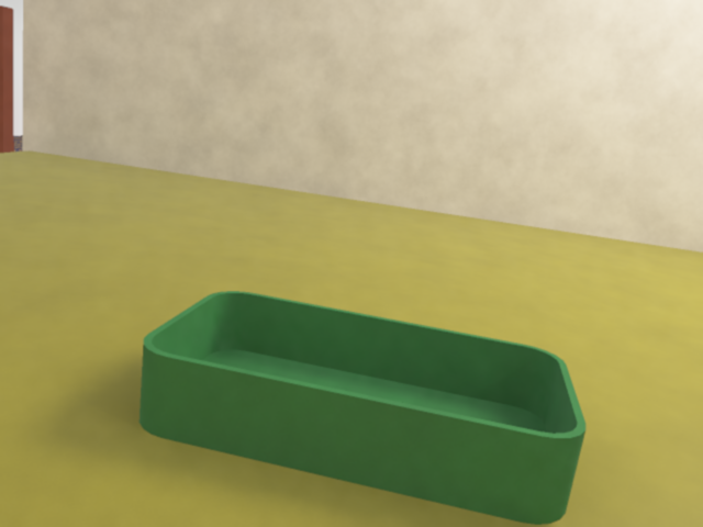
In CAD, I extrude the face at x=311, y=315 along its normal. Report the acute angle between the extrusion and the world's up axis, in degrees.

90 degrees

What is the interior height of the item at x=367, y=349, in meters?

0.034 metres

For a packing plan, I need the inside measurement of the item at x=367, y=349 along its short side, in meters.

0.093 metres

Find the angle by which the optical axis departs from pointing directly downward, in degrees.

76 degrees

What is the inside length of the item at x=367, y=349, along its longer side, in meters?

0.179 metres

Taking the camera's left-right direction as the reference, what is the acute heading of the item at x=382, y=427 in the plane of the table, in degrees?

12 degrees

